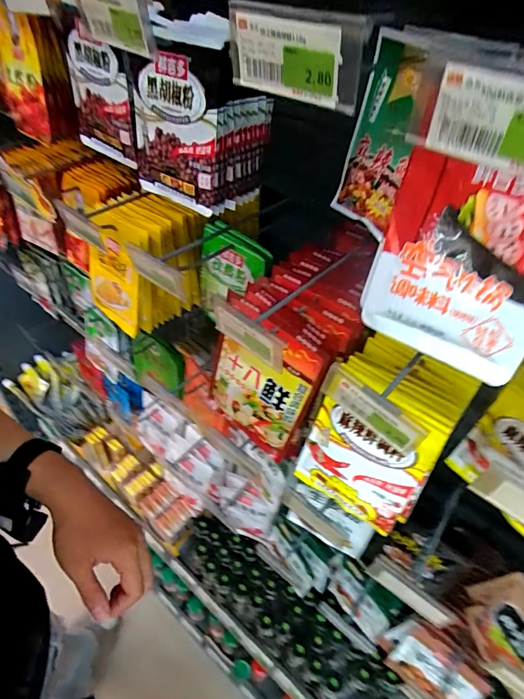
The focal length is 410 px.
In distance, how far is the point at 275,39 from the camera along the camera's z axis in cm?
26.1

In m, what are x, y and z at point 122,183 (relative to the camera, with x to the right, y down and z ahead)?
(-0.248, -0.296, 0.735)

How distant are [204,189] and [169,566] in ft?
3.435

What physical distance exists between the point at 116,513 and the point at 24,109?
22.51 inches

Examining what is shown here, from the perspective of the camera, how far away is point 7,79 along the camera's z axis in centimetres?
59.1

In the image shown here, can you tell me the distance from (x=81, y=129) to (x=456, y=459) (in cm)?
67.0

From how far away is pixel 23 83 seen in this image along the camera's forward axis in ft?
1.863

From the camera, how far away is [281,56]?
260mm

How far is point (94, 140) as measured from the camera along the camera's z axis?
22.43 inches

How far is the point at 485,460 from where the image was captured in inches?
19.50

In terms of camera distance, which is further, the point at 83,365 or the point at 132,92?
the point at 83,365

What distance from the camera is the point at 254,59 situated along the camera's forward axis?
27.9 centimetres

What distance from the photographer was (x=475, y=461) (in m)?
0.507

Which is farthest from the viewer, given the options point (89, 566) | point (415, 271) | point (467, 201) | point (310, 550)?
point (310, 550)

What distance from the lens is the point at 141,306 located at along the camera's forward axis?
27.59 inches

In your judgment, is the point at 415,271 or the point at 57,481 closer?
the point at 415,271

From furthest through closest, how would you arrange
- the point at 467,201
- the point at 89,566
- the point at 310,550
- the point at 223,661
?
the point at 223,661, the point at 310,550, the point at 89,566, the point at 467,201

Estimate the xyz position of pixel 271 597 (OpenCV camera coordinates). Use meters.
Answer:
(0.023, 0.577, 0.961)

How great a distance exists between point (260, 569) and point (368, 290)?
2.841 feet

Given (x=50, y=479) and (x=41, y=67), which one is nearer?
(x=50, y=479)

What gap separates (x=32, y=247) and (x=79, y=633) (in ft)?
3.566

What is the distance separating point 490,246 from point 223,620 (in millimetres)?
1093

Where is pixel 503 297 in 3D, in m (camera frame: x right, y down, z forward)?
(0.176, -0.038, 0.301)
